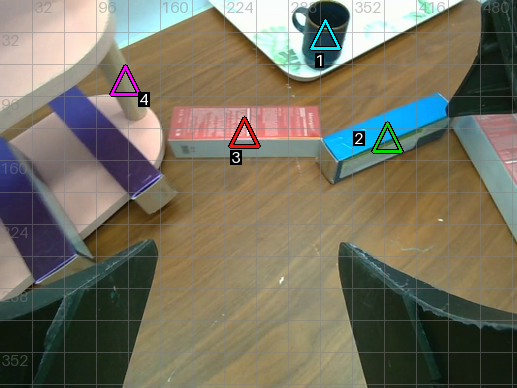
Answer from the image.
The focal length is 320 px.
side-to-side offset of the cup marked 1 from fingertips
Probably 97 mm right.
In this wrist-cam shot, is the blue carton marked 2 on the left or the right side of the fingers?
Easy: right.
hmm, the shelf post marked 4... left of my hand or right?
Left, judging by the image.
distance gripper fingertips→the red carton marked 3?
About 275 mm straight-line.
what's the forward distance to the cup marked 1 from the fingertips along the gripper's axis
Still 380 mm.
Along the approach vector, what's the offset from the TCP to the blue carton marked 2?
Looks like 231 mm.
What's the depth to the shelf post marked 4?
About 373 mm.
